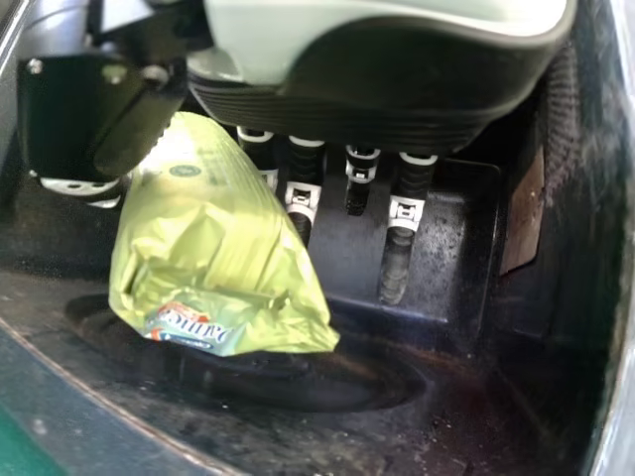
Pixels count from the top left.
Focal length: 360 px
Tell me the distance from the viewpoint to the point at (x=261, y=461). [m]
Roughly 0.076 m from the viewpoint.

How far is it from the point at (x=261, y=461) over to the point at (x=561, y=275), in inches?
That's roughly 4.1 in.

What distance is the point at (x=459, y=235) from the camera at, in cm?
33.0 cm from the camera.

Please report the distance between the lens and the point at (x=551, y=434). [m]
The camera is 0.072 m from the point at (x=551, y=434).

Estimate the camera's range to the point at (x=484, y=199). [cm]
Roughly 32.3 cm.

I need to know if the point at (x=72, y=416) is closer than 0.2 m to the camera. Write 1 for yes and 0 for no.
1

